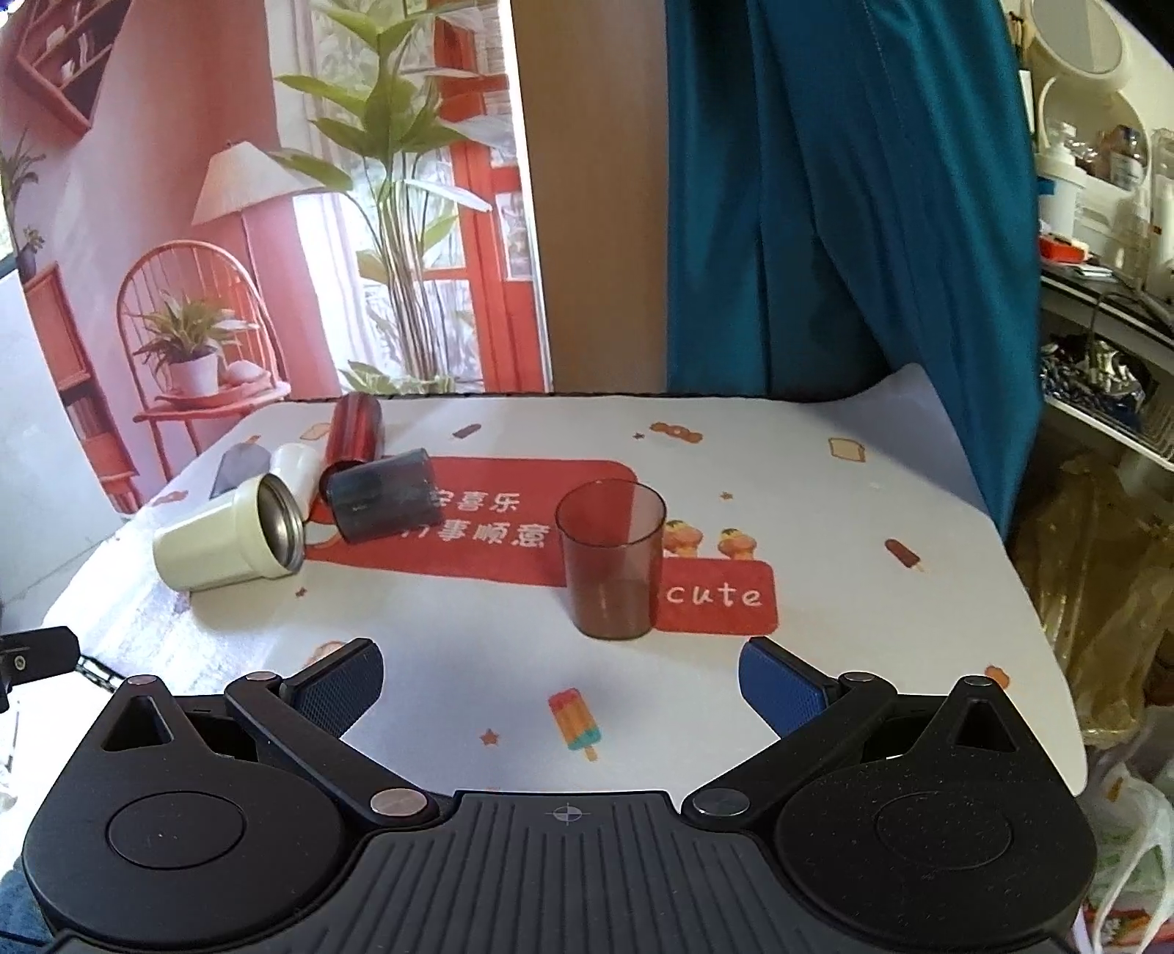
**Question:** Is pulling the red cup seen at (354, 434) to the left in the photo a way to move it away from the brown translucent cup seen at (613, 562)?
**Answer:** yes

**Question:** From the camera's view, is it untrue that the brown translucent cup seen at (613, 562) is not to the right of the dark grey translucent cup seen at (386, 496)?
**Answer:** yes

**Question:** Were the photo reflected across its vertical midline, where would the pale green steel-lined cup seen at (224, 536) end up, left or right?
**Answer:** right

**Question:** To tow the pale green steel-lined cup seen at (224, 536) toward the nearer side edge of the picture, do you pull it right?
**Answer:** no

